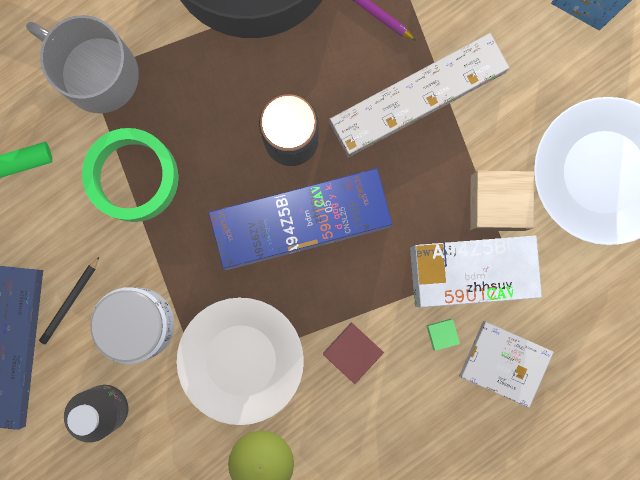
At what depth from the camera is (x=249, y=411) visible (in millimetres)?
1404

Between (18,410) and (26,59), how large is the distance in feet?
1.29

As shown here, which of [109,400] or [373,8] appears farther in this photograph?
[373,8]

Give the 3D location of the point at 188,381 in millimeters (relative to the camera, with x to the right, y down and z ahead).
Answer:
(-146, 157, 1403)

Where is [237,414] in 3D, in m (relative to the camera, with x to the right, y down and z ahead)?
(-0.091, 0.193, 1.403)

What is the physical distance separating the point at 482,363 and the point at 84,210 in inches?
18.76

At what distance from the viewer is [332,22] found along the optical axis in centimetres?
143.6

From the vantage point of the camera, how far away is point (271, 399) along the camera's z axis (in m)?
1.41

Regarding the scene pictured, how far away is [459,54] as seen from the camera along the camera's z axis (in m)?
1.40

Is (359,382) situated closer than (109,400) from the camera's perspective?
No

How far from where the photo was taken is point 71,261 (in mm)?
1425

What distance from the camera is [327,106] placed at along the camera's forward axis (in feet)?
4.70

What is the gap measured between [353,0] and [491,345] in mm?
416

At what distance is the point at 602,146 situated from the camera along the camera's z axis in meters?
1.43

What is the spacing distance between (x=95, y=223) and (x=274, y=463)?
0.34 metres

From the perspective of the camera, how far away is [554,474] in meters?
1.42

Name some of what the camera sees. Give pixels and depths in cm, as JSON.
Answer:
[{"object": "plate", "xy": [240, 361], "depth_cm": 141.6}, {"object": "cube", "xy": [443, 334], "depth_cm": 139.4}]
